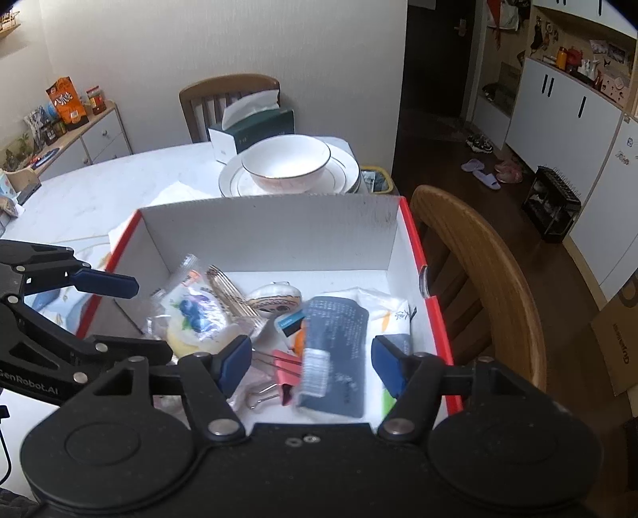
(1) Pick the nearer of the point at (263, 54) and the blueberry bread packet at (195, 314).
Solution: the blueberry bread packet at (195, 314)
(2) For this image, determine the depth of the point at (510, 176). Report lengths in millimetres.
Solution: 1789 mm
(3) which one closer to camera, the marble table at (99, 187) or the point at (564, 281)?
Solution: the marble table at (99, 187)
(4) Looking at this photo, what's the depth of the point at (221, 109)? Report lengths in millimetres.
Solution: 1109 mm
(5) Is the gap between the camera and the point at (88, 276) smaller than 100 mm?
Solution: nope
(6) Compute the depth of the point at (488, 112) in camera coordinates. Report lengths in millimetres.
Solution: 2059 mm
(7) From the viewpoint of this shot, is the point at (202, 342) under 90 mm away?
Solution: nope
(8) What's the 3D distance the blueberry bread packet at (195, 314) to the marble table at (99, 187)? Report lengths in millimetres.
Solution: 560 mm
